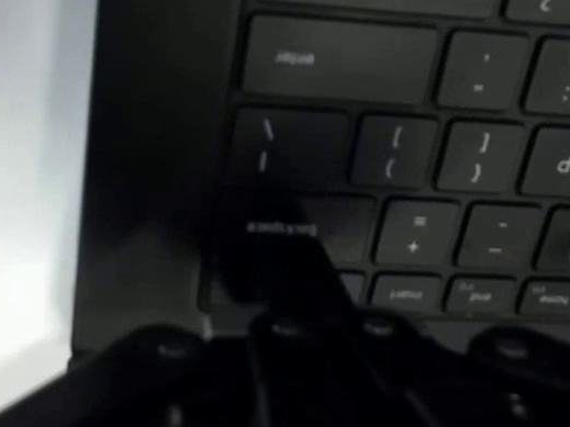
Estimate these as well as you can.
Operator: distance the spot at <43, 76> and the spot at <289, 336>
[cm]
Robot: approx 7.2 cm
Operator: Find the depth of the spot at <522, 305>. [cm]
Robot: Estimated at 19.6 cm.
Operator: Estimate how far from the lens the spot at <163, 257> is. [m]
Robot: Roughly 0.166 m from the viewpoint.
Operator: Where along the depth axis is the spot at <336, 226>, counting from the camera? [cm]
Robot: Roughly 17.4 cm from the viewpoint.
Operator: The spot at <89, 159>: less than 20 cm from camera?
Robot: Yes.
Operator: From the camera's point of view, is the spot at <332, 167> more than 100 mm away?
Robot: Yes.
